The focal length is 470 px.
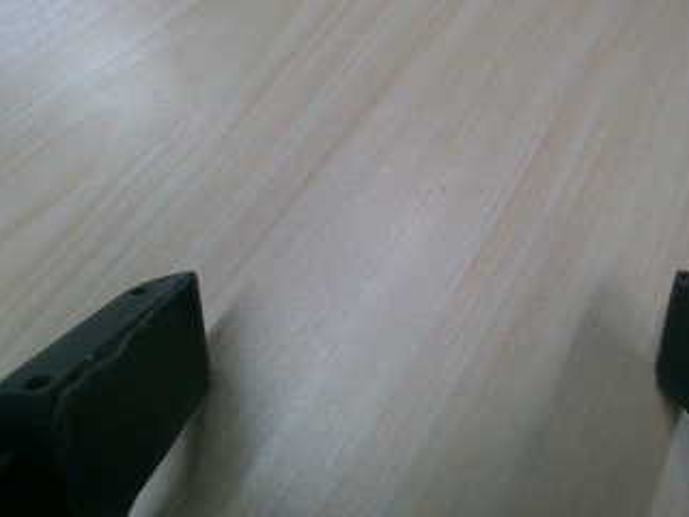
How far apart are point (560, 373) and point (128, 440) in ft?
0.26

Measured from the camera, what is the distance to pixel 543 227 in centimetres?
11.0

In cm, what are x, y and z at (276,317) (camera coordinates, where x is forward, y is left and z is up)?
(10.6, 1.5, -1.3)

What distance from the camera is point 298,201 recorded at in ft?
0.39

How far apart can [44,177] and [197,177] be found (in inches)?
1.57

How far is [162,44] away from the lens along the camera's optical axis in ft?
0.49

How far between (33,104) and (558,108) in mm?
149

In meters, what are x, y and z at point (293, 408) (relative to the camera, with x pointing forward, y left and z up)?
(0.097, 0.010, -0.031)

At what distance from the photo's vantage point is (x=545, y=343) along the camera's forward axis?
9.8 cm

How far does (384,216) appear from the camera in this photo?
11.5 cm

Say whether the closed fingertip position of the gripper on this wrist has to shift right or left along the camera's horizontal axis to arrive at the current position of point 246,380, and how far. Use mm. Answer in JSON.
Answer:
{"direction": "left", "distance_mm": 40}

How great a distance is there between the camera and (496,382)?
3.75 inches

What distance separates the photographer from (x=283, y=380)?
3.92 inches

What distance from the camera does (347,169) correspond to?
0.402 ft

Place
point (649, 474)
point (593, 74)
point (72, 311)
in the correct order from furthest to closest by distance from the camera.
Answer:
1. point (593, 74)
2. point (72, 311)
3. point (649, 474)

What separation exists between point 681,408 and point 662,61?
103 millimetres

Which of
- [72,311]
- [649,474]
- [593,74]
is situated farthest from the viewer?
[593,74]

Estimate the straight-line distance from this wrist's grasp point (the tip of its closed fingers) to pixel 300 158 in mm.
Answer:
48

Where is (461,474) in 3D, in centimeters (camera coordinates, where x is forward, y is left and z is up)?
(8.8, -2.3, -4.2)

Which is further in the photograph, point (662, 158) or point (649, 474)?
point (662, 158)

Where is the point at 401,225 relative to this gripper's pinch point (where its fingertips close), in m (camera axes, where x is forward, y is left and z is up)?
(0.002, 0.006, 0.016)

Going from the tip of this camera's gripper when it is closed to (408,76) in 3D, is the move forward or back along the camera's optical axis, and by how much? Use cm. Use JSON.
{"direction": "forward", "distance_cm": 2.4}

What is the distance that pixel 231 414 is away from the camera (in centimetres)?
9.7

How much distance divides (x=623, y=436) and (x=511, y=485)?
0.03m

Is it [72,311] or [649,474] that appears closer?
[649,474]

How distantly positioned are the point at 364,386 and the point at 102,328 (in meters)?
0.05
